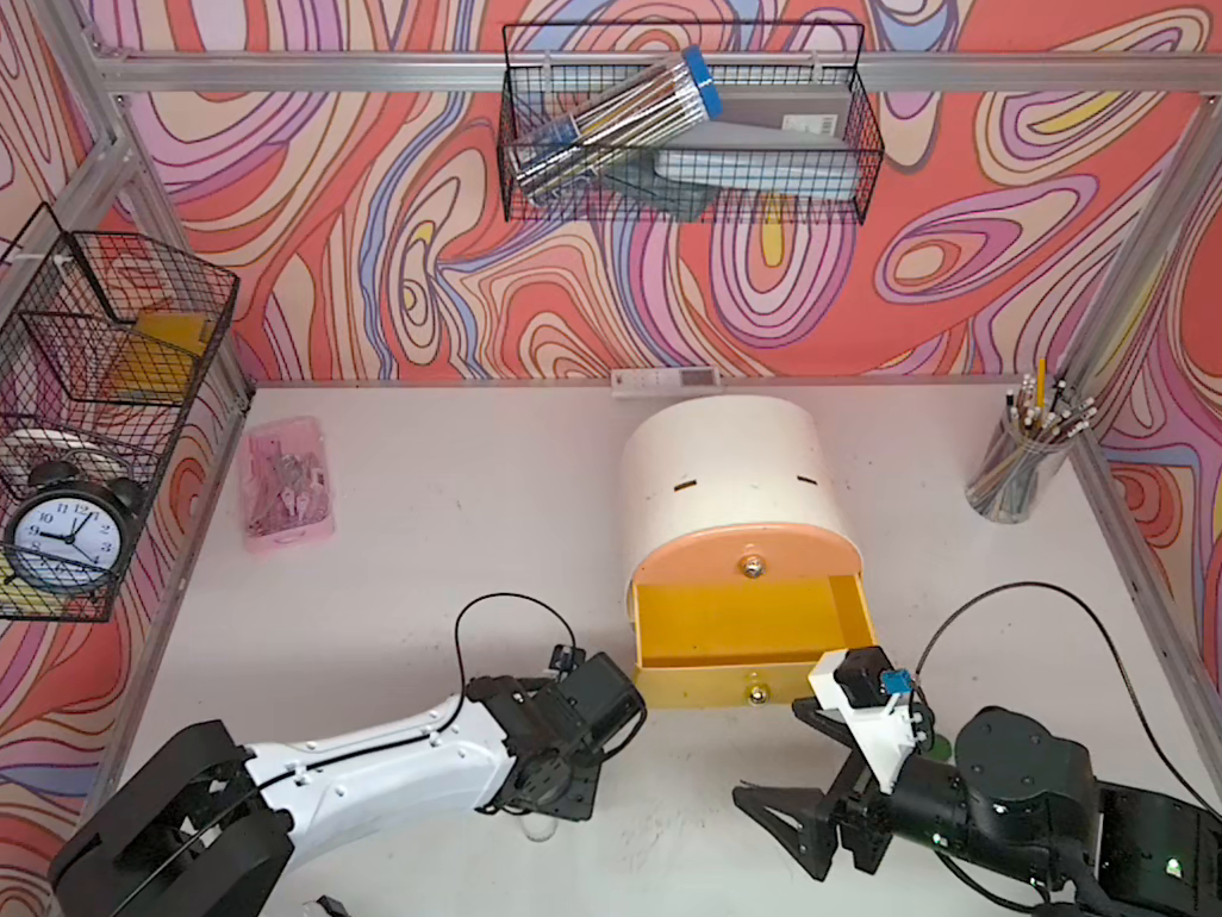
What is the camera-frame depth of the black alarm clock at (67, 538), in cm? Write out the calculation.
Edge pixels: (50, 595), (84, 480)
Actual size: about 9.1 cm
Size in the image = sqrt((84 - 50)^2 + (595 - 480)^2) = 120 px
Focal length: about 870 px
Depth = focal length * actual size / size in the image = 870 * 9.1 / 120 = 66.0 cm
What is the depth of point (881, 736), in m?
0.574
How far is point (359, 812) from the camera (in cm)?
49.1
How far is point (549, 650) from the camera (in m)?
0.821
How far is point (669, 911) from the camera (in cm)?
81.5
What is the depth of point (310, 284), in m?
1.132
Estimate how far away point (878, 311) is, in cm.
118.1
